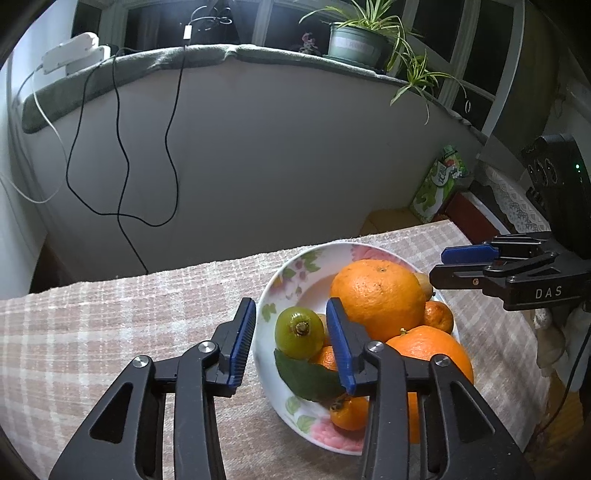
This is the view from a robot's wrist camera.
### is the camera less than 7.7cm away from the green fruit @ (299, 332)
No

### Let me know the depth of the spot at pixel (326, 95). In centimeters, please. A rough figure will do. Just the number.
39

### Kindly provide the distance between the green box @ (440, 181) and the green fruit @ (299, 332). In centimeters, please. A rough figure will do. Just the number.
81

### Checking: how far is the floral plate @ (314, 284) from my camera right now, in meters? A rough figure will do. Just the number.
0.18

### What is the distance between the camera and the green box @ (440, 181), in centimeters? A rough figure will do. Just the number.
67

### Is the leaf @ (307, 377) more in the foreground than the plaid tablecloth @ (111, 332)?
Yes

